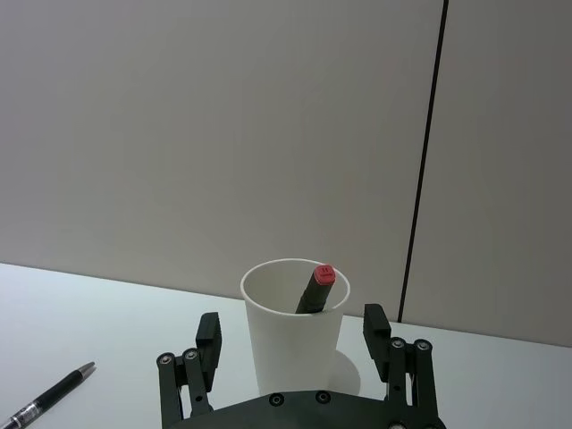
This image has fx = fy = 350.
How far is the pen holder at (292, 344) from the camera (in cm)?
27.3
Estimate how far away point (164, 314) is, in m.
0.44
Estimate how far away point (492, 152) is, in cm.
33.1
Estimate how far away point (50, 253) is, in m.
0.53
